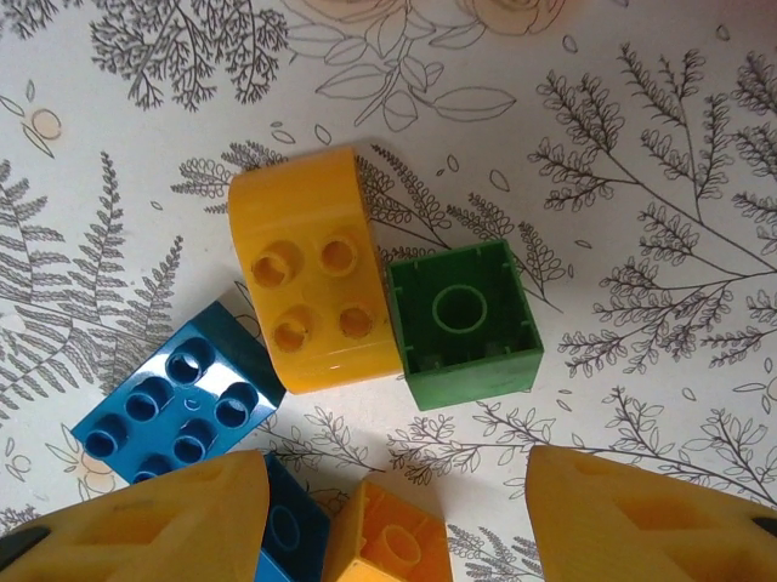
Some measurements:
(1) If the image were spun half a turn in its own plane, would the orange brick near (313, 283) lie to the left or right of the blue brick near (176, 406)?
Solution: left
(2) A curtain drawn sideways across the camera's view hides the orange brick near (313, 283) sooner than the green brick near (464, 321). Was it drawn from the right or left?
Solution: left
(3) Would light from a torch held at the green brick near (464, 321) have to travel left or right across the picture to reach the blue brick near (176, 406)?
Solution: left
